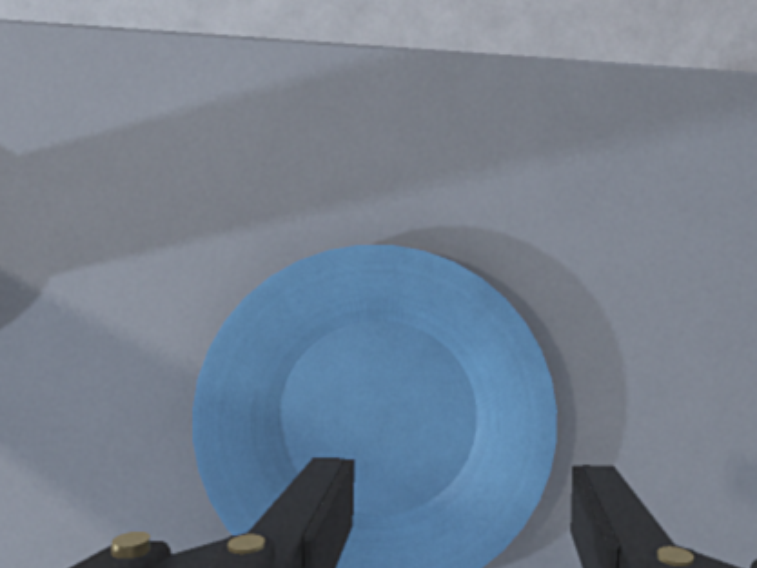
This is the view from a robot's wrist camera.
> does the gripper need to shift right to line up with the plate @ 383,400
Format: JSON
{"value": false}
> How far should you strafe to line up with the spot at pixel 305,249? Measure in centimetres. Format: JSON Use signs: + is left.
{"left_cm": 7.1}
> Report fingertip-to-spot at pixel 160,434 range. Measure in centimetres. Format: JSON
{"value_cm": 22.5}
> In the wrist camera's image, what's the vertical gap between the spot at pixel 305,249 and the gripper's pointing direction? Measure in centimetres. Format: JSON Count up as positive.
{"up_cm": 4.4}
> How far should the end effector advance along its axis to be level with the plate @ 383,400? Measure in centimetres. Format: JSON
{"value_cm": 17.2}
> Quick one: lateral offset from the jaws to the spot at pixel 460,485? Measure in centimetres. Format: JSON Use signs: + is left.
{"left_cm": 0.3}
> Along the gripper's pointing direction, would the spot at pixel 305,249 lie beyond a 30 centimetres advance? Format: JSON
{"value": false}
